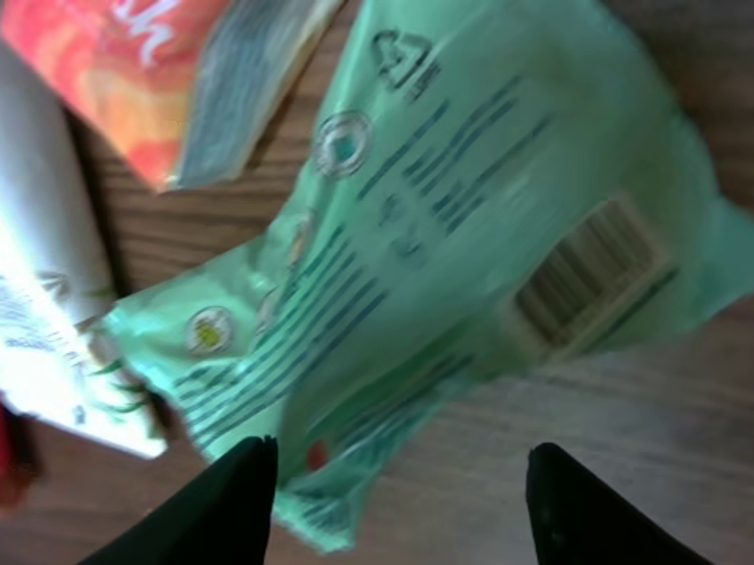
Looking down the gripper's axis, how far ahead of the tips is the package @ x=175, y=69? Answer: ~1.0 in
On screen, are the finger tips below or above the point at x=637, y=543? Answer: above
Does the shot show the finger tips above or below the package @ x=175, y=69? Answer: below
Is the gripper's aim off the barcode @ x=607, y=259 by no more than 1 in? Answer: nope
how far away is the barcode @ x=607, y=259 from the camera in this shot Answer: ~3.2 in
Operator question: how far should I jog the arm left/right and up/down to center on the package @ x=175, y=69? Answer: left by 1.6 in, then up by 2.7 in
